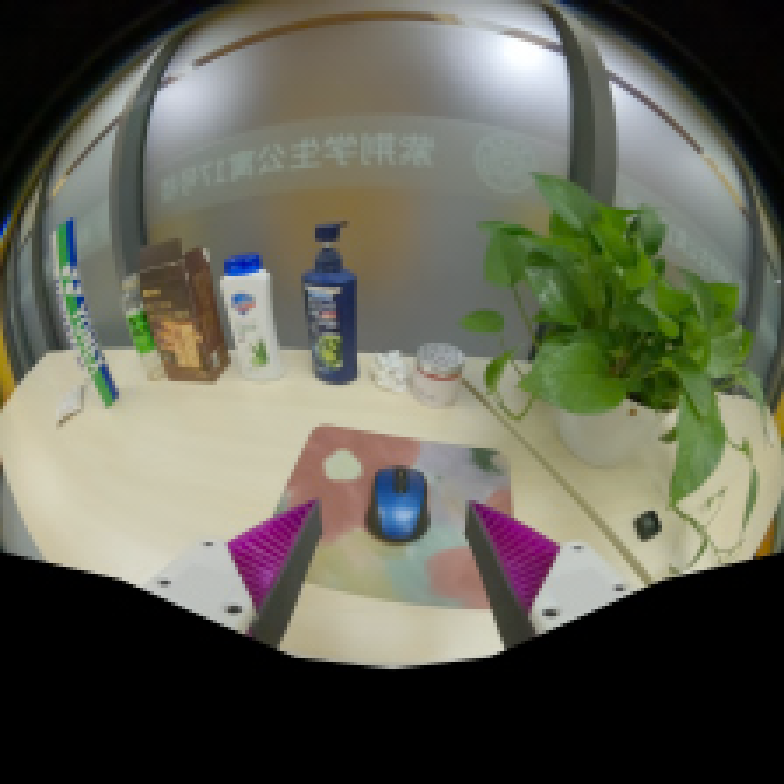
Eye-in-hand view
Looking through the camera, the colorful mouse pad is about 0.348 meters away.
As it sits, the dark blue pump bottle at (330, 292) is 0.219 meters tall.
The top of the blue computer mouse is 0.040 meters above the tabletop.
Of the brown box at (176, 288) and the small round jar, the brown box is taller.
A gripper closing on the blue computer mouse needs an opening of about 0.054 meters.
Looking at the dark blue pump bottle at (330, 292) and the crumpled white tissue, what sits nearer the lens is the dark blue pump bottle.
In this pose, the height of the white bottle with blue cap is 0.197 meters.
